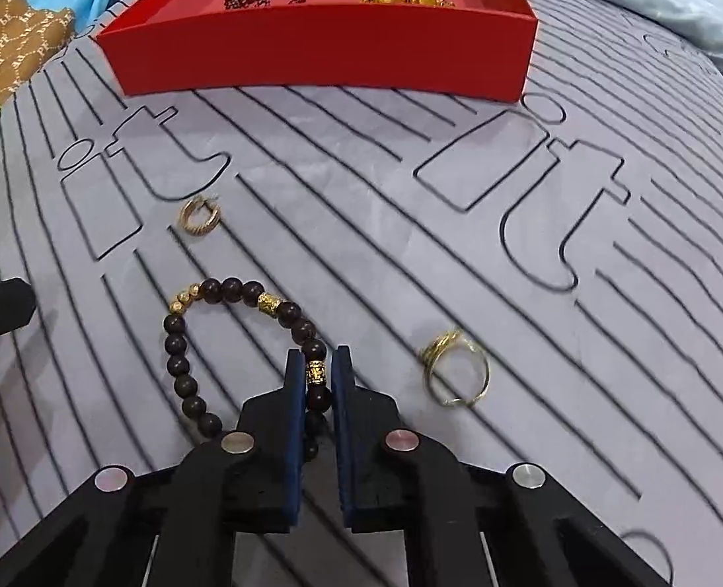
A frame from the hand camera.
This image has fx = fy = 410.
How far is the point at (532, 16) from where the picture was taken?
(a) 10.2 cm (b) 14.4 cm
b
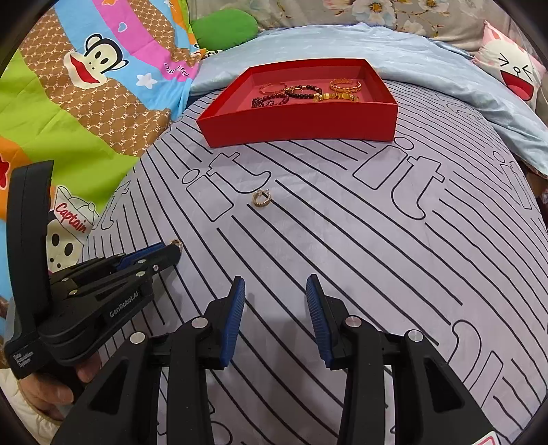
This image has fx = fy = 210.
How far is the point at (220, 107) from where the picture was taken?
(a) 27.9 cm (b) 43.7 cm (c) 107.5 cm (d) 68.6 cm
a
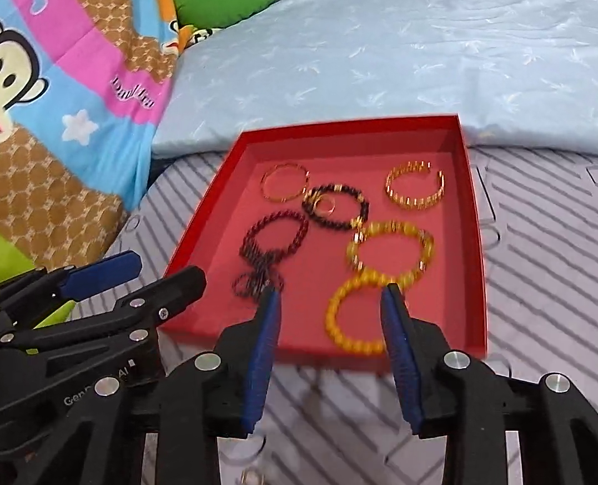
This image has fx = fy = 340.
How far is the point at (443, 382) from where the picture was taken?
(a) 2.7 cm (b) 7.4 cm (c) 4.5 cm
b
